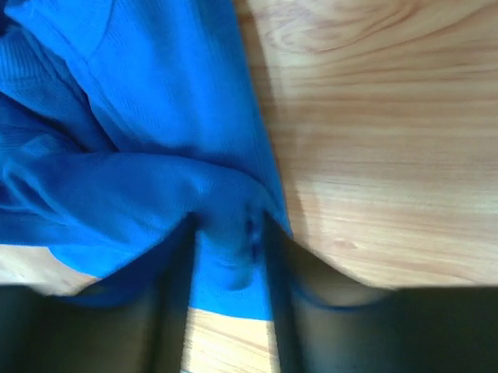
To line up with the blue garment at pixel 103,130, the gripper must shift left.
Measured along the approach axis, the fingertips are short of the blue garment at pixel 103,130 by 3.6 cm.
